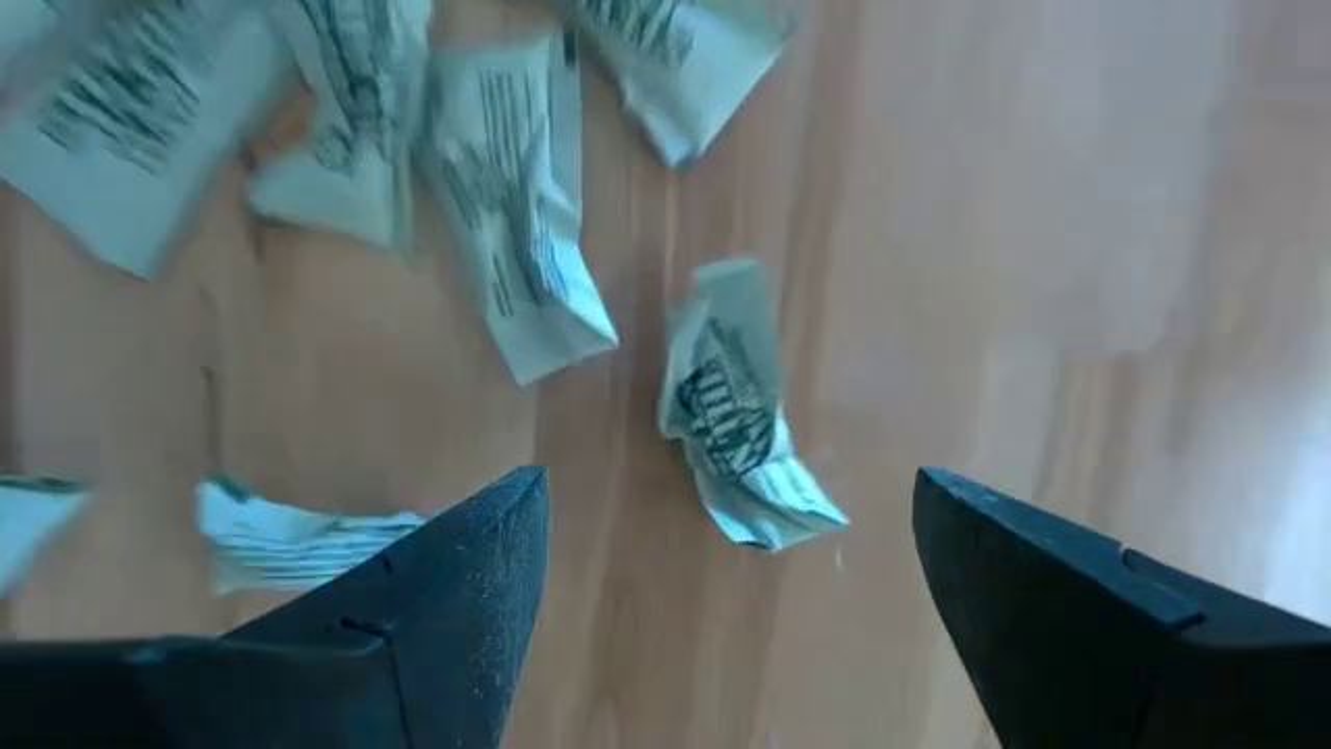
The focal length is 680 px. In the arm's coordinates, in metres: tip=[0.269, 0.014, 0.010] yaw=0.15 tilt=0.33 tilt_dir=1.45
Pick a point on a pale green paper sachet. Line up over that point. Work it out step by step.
Pale green paper sachet: pixel (718, 412)
Spot straight below the gripper: (725, 472)
Offset right in the image: about -0.001 m
Offset up in the image: about 0.011 m
Image right, in the arm's axes = (cos(yaw), sin(yaw)) = (cos(0.15), sin(0.15)) = (0.989, 0.149)
Image up, in the arm's axes = (-sin(yaw), cos(yaw)) = (-0.149, 0.989)
Move = offset right * image right + offset up * image up = -0.001 * (0.989, 0.149) + 0.011 * (-0.149, 0.989) = (-0.003, 0.011) m
Goal = tip + move = (0.269, 0.014) + (-0.003, 0.011) = (0.266, 0.025) m
Distance to move = sqrt((-0.003)^2 + 0.011^2) = 0.011 m
Lined up already (within 0.02 m)? 0.011 < 0.02, so yes
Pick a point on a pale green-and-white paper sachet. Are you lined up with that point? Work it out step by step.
Pale green-and-white paper sachet: pixel (335, 188)
Spot straight below the gripper: (725, 472)
Offset right in the image: about -0.067 m
Offset up in the image: about 0.051 m
Image right, in the arm's axes = (cos(yaw), sin(yaw)) = (cos(0.15), sin(0.15)) = (0.989, 0.149)
Image up, in the arm's axes = (-sin(yaw), cos(yaw)) = (-0.149, 0.989)
Move = offset right * image right + offset up * image up = -0.067 * (0.989, 0.149) + 0.051 * (-0.149, 0.989) = (-0.074, 0.040) m
Goal = tip + move = (0.269, 0.014) + (-0.074, 0.040) = (0.195, 0.054) m
Distance to move = sqrt((-0.074)^2 + 0.040^2) = 0.084 m
Lined up (within 0.02 m)? 0.084 >= 0.02, so no
